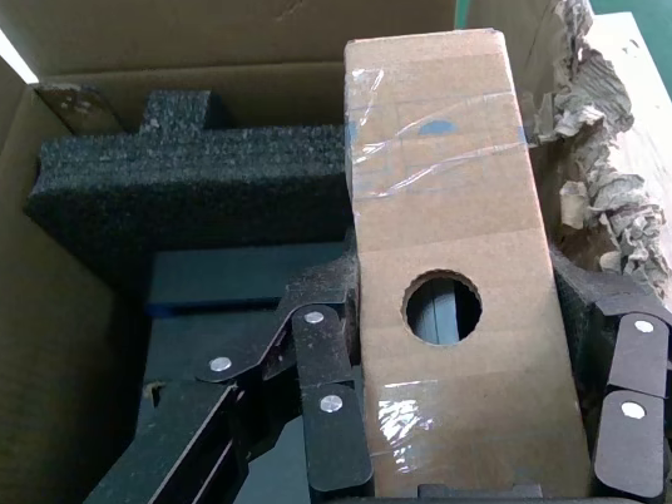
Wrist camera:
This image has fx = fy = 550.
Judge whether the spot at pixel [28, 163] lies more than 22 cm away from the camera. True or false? true
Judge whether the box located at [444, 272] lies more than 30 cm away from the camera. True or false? false
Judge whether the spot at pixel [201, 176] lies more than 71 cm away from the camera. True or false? false
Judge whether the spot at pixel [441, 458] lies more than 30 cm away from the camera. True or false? false
